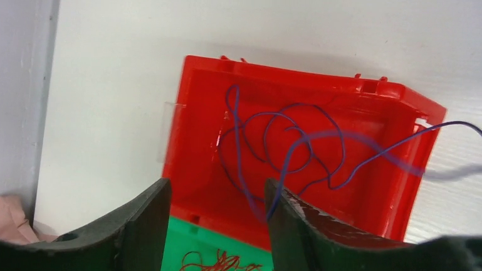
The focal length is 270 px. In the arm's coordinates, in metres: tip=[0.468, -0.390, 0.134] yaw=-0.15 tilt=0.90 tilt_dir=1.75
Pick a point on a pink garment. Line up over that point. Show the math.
Pink garment: at (6, 226)
Spot straight below the gripper: (263, 162)
Error right in the picture ≈ -0.327 m
Error up in the picture ≈ -0.091 m
Picture right, in the arm's axes = (cos(yaw), sin(yaw)) = (cos(-0.15), sin(-0.15)) = (0.989, -0.149)
Picture up, in the arm's axes = (-sin(yaw), cos(yaw)) = (0.149, 0.989)
Move = error right × picture right + error up × picture up = -0.327 × (0.989, -0.149) + (-0.091) × (0.149, 0.989) = (-0.337, -0.041) m
Goal = tip + move = (0.468, -0.390) + (-0.337, -0.041) = (0.131, -0.431) m
Length of the move = √((-0.337)² + (-0.041)²) = 0.339 m
Lined up before moving (within 0.02 m)? 0.339 ≥ 0.02, so no
